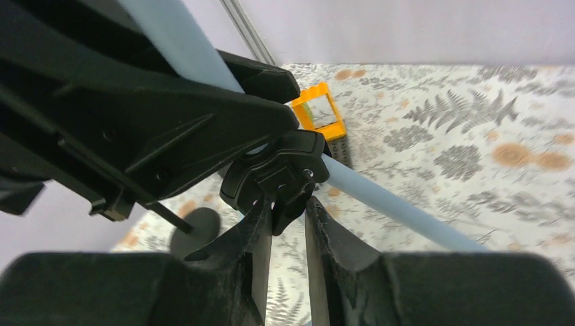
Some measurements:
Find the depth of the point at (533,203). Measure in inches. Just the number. 12.8
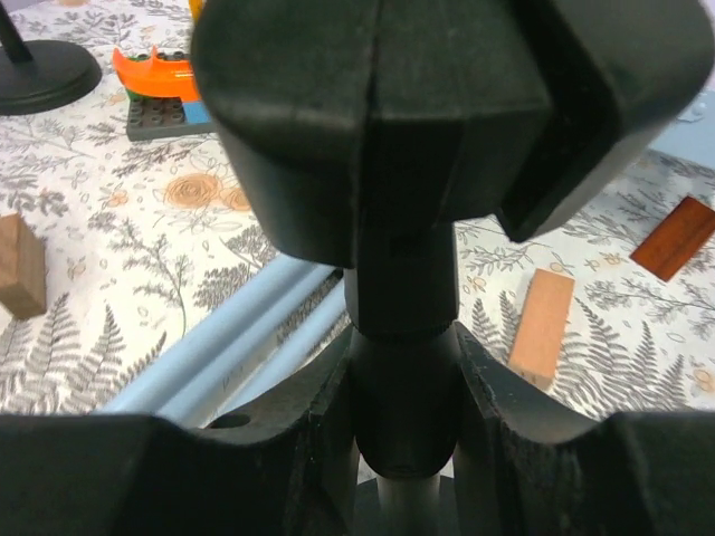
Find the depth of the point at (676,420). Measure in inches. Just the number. 1.2
